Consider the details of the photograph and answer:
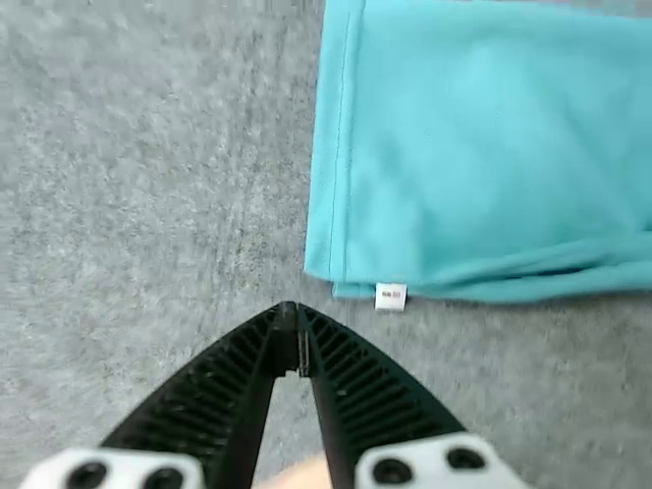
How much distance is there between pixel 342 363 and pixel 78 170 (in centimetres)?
20.1

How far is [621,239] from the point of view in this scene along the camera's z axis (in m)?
0.212

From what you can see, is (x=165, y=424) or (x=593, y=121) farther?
(x=593, y=121)

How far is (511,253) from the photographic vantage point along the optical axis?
0.214 metres

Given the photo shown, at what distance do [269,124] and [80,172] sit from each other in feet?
0.336

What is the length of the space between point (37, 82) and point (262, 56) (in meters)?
0.122

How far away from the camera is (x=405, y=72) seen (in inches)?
8.94

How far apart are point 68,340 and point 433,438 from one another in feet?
0.720

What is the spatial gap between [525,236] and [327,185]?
95mm

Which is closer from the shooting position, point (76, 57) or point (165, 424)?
point (165, 424)

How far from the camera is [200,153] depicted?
236 millimetres

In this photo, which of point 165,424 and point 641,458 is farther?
point 641,458

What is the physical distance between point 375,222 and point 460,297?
5.3 cm

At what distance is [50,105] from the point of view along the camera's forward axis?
246mm

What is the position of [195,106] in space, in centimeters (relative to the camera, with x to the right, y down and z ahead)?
(-6.1, -6.9, 23.8)

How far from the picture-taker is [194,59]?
0.239 m

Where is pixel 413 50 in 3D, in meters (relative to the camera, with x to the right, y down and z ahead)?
(0.048, -0.093, 0.227)

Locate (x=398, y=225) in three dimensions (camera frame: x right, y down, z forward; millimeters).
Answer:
(41, -7, 222)

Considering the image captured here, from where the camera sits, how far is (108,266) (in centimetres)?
24.0

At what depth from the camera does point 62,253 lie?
0.243m

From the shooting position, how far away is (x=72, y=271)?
24.2 cm
